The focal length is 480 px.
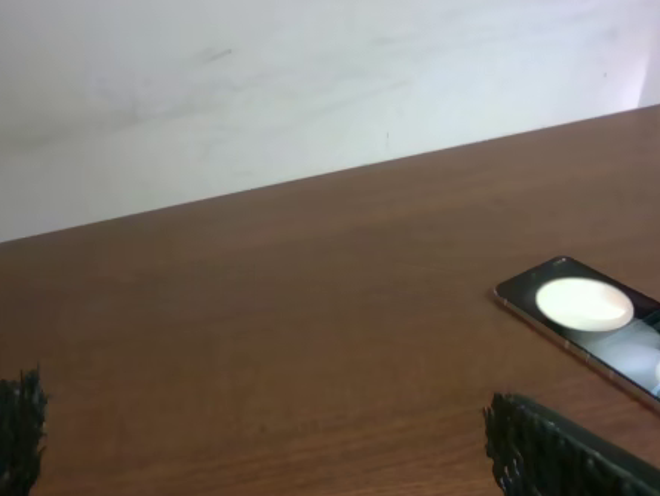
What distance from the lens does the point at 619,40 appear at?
0.59 metres

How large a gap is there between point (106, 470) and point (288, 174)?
16.33 inches

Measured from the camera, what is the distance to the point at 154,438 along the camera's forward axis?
0.30 metres

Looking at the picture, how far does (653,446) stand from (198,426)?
253 millimetres

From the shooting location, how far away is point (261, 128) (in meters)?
0.58

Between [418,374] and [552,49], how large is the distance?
0.45 m

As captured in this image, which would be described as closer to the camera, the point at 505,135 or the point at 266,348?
the point at 266,348

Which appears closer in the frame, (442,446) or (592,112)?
(442,446)

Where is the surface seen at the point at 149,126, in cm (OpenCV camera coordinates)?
(-22.1, -14.8, 56.5)

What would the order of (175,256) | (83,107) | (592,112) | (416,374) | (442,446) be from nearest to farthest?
(442,446) → (416,374) → (175,256) → (83,107) → (592,112)

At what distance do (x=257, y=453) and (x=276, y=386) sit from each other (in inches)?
2.04

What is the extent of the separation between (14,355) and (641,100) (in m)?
0.75

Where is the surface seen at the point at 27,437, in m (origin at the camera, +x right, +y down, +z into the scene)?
(-0.057, 0.036, 0.084)

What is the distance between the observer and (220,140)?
58.5cm

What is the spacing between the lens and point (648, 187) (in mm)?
474

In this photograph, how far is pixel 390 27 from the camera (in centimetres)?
54.7

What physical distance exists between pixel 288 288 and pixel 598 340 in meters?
0.23

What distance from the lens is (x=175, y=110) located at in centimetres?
56.0

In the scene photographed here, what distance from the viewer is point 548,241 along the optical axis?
0.42 meters

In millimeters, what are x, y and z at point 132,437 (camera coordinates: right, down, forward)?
(-131, 126, 306)

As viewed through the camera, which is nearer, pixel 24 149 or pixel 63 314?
pixel 63 314

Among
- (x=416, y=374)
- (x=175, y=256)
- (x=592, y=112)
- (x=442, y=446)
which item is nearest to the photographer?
(x=442, y=446)

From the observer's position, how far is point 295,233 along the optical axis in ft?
1.66
